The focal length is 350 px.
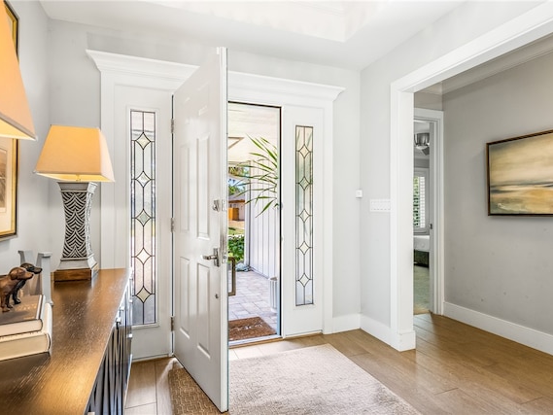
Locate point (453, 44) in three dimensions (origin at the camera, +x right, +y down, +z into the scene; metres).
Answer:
(1.23, -1.13, 2.42)

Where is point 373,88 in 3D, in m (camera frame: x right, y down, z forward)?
(0.91, -1.11, 3.29)

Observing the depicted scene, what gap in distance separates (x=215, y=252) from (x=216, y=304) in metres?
0.31

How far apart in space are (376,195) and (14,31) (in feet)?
9.06

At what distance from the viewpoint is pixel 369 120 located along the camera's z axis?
3.33 m

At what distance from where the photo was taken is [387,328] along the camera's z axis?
10.1ft

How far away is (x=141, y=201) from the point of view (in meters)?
2.76

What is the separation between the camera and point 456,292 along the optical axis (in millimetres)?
3751

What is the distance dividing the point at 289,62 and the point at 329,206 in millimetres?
1376

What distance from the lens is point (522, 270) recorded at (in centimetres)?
310

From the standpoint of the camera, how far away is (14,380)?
2.67 ft

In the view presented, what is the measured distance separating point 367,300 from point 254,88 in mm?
2225

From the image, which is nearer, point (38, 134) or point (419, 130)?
point (38, 134)

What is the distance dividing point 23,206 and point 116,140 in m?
0.87

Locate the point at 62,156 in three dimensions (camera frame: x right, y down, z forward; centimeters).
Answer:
(-99, -24, 167)

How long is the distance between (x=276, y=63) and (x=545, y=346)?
332 cm

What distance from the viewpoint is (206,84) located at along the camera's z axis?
7.15ft

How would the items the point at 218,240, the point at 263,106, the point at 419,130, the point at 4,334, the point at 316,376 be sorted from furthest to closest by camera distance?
the point at 419,130 → the point at 263,106 → the point at 316,376 → the point at 218,240 → the point at 4,334

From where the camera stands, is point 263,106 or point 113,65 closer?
point 113,65

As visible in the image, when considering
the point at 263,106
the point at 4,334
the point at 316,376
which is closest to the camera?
the point at 4,334

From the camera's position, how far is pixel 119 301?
1533 mm

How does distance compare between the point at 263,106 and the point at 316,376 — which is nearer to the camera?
the point at 316,376

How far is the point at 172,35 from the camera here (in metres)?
2.78
